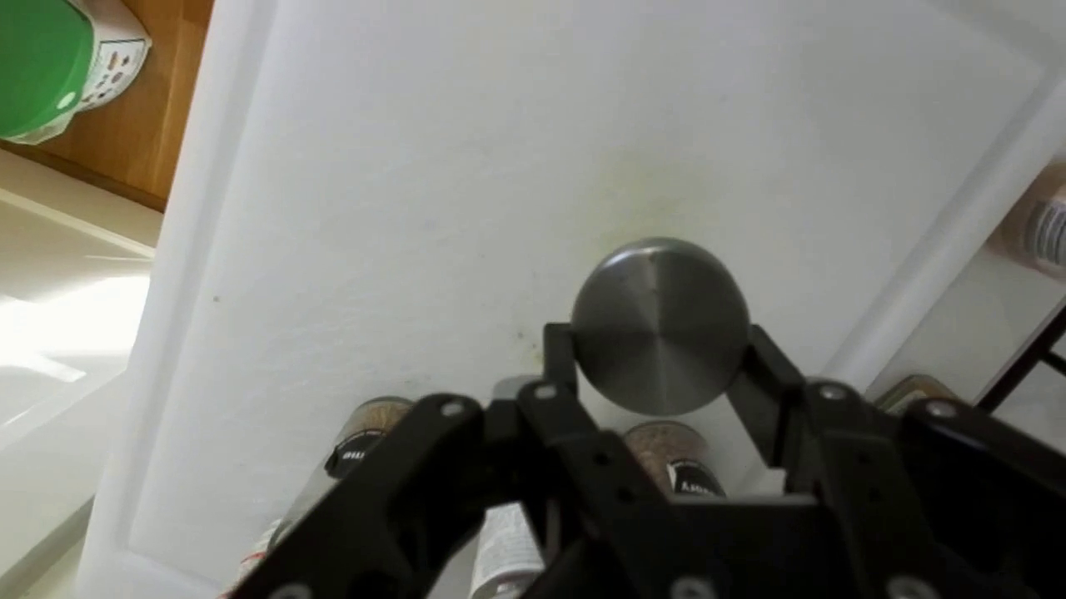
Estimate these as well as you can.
> relative to the lid-like metal disc, is the white plastic cutting board at (438, 144) left or right in the picture?
Left.
> In the image, to move the white plastic cutting board at (438, 144) to the lid-like metal disc, is the direction down or up?
Down.
> Would the robot find the lid-like metal disc too wide for its fingers, which open to 1.1 inches? Yes or no?
Yes.
